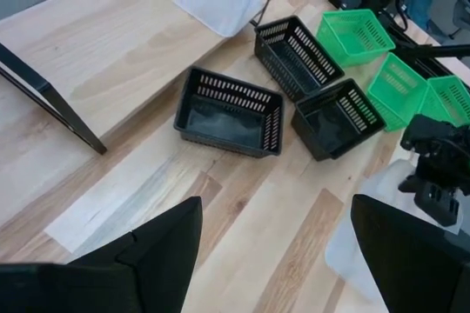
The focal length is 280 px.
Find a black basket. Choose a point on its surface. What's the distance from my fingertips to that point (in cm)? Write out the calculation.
Where the fingertips would meet: pixel (277, 208), depth: about 11.0 cm
Black basket: pixel (229, 114), depth: about 47.7 cm
Ahead = object depth - fingertip depth = 47.7 - 11.0 = 36.7 cm
Right of the fingertips: about -4.6 cm
Down from the fingertips: about -9.5 cm
Total distance = sqrt(ahead^2 + right^2 + down^2) = sqrt(36.7^2 + (-4.6)^2 + (-9.5)^2) = 38.2 cm
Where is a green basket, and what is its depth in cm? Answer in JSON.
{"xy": [353, 37], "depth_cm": 67.2}
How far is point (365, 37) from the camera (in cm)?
66.3
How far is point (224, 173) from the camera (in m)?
0.43
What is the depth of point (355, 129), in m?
0.56
